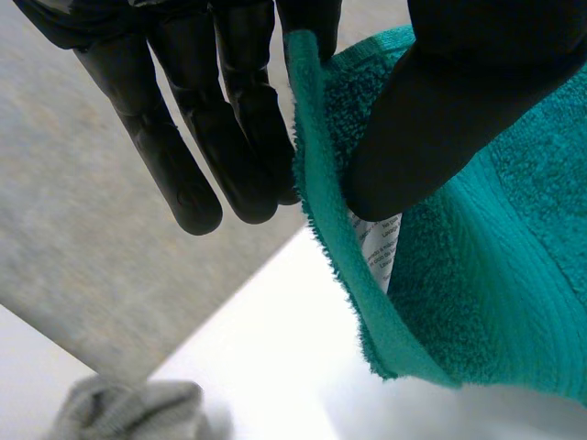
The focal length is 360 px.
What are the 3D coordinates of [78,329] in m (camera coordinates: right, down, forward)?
(-0.386, 0.191, 0.638)

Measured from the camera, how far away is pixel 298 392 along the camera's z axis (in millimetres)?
365

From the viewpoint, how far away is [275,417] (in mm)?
361

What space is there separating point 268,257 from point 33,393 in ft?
1.41

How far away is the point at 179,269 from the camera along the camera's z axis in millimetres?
674

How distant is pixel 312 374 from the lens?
1.222ft

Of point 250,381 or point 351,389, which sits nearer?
point 351,389

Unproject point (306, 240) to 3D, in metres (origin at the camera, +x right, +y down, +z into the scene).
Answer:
(0.023, 0.032, 0.661)

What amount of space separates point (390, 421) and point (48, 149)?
0.63 metres

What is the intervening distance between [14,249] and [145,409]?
0.43 metres

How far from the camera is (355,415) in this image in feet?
0.98

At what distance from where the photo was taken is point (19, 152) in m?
0.57

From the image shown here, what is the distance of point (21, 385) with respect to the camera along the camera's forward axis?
0.53m

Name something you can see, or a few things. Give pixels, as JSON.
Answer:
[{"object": "white label", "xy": [375, 248]}]

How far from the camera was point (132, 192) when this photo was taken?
0.63 meters

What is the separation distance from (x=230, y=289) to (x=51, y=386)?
12.68 inches

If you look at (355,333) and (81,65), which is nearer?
(355,333)

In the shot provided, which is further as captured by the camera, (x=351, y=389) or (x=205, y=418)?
(x=205, y=418)
